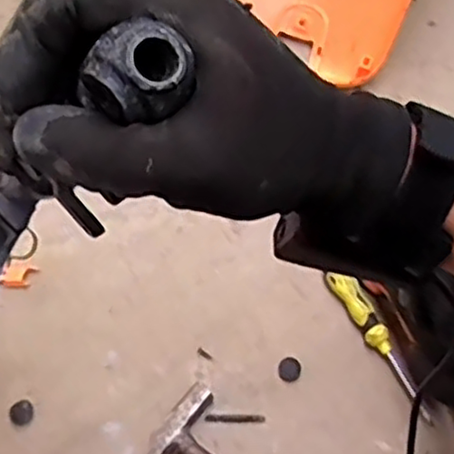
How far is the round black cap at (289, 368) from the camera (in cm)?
75.4
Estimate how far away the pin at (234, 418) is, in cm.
72.5
